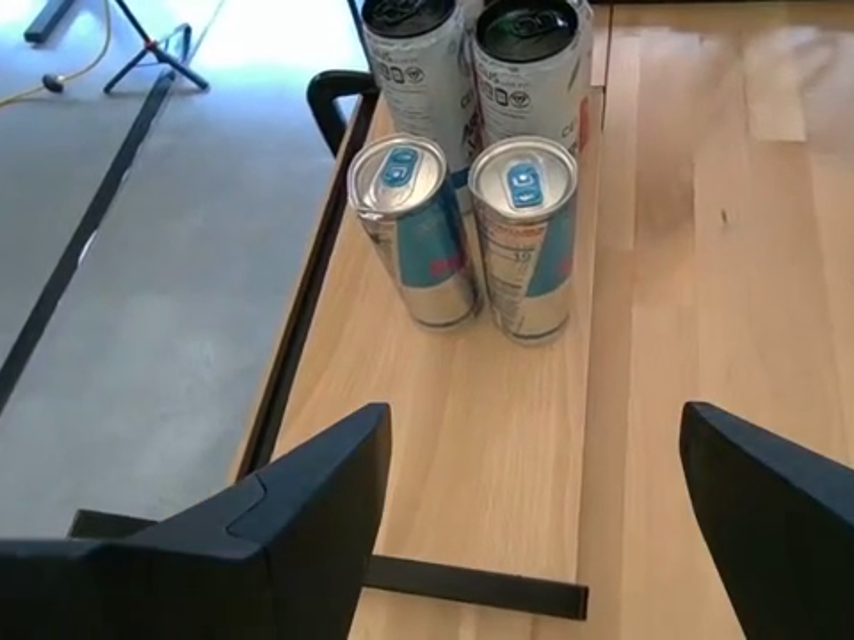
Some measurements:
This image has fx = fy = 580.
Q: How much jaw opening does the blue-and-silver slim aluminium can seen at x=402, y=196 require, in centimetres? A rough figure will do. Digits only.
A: 5
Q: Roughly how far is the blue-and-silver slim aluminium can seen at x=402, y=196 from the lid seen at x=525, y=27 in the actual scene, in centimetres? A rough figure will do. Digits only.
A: 11
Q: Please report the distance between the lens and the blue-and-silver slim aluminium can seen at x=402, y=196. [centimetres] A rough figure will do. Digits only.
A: 29
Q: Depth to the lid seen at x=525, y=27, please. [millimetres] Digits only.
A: 299
